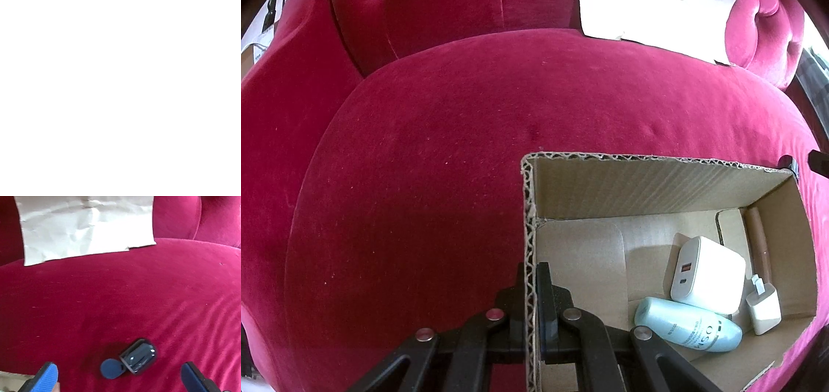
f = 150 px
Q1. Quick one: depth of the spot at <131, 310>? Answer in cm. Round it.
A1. 23 cm, roughly.

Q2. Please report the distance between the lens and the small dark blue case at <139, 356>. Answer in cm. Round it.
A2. The camera is 16 cm from the small dark blue case at <139, 356>.

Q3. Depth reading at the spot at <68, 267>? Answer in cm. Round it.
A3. Its depth is about 29 cm.

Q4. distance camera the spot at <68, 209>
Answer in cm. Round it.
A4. I'd estimate 29 cm.

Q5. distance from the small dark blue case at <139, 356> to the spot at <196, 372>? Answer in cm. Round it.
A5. 8 cm

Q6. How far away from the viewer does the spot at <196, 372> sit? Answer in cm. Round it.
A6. It's 8 cm away.

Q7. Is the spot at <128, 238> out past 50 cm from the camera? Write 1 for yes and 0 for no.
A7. 0

